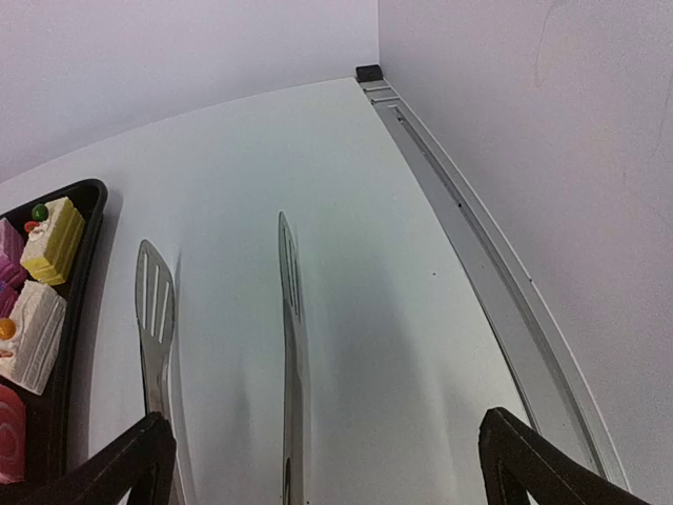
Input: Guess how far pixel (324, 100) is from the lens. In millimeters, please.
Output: 351
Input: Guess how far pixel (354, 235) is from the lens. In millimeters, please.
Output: 227
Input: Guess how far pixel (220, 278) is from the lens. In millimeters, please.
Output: 215
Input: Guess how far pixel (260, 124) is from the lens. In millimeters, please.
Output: 331
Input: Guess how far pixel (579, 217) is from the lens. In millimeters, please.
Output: 155
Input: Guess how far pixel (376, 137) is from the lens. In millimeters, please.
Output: 298
